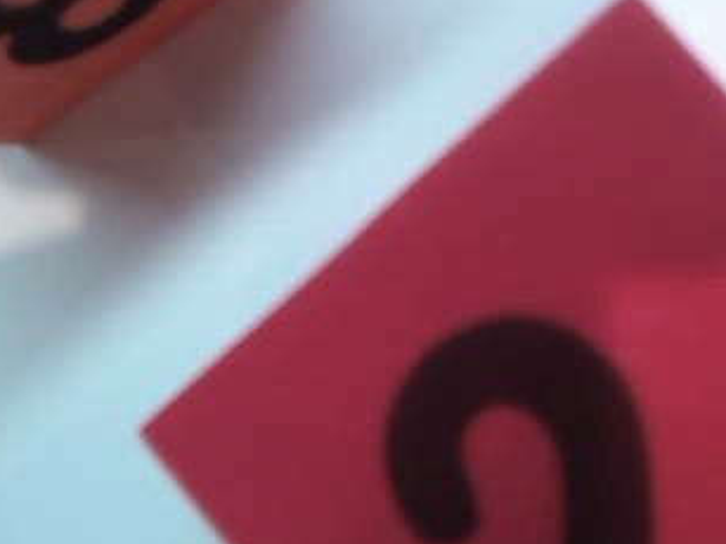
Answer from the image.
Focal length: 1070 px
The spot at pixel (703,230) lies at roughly 71 mm from the camera.
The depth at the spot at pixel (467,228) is 75 mm.
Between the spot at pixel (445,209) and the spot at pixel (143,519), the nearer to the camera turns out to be the spot at pixel (445,209).
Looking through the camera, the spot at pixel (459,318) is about 76 mm away.
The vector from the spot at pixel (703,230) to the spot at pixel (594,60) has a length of 13 mm.
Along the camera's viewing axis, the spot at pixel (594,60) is 72 mm out.
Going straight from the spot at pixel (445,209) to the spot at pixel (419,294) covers 6 mm.
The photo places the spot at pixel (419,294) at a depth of 76 mm.
